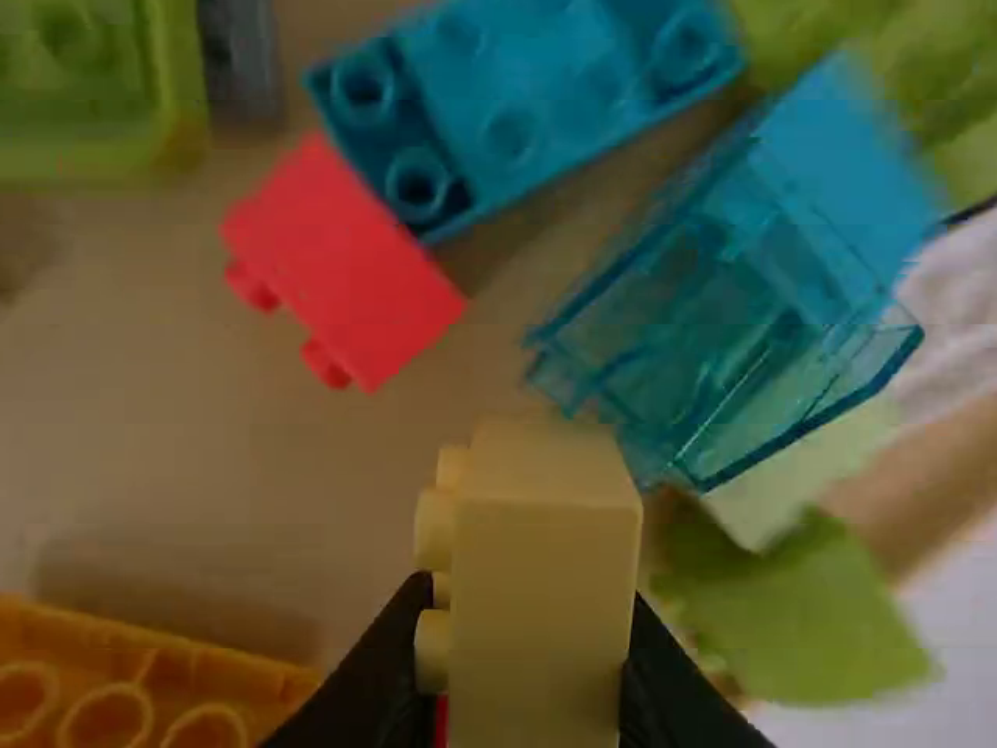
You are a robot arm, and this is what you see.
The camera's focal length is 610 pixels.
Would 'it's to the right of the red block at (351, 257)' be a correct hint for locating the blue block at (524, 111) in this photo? yes
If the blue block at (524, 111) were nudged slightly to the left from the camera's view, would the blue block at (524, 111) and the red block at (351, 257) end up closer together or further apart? closer together
